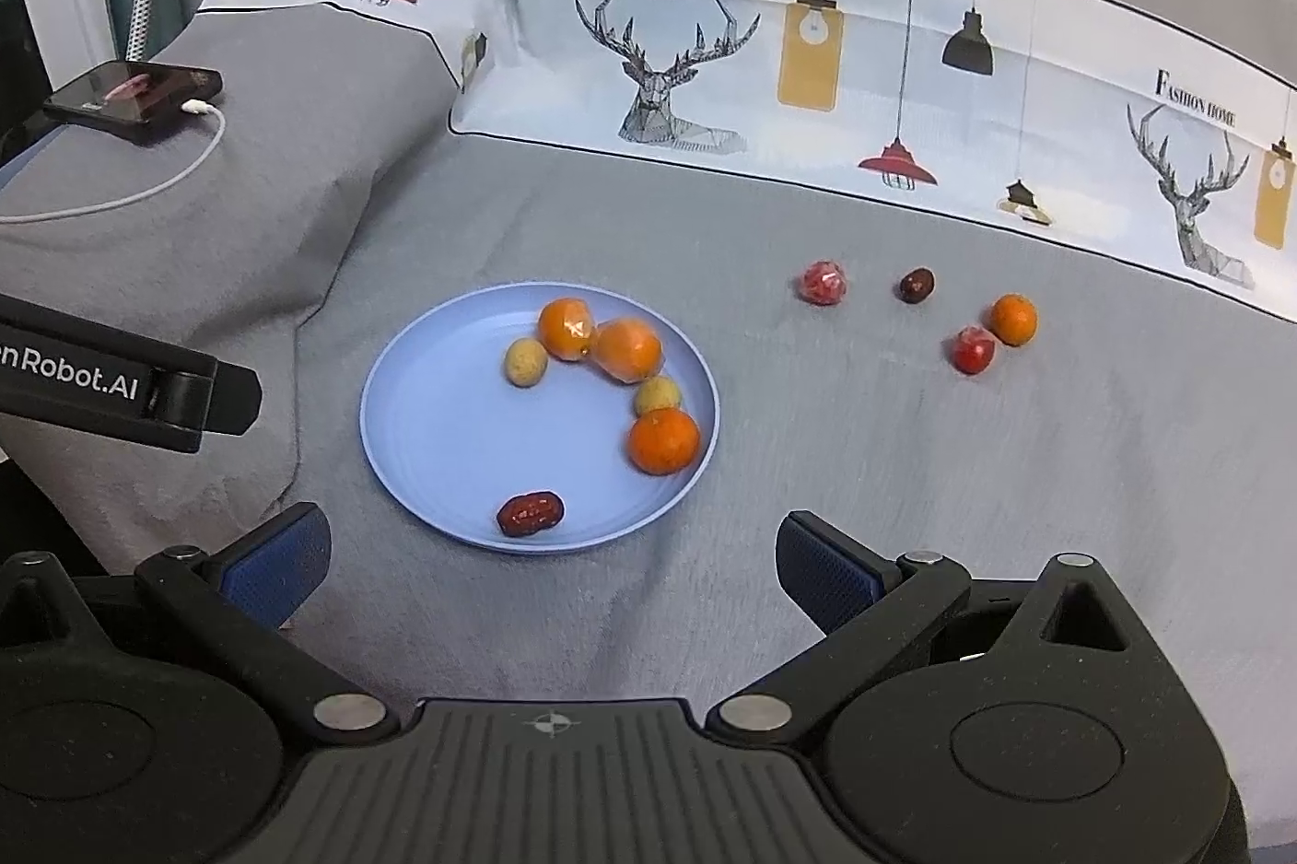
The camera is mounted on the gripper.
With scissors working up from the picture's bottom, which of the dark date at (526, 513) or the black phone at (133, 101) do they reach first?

the dark date

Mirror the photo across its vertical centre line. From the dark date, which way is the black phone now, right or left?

right

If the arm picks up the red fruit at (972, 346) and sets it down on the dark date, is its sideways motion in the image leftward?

yes

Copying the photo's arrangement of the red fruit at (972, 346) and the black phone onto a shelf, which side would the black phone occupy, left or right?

left

